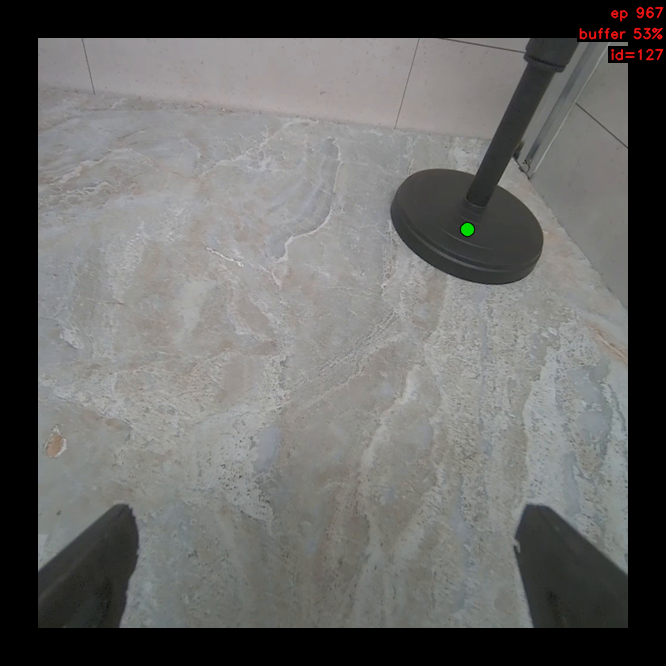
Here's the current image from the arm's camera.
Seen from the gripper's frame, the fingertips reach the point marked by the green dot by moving 3.8 inches right, 0.0 inches up and 8.0 inches forward.
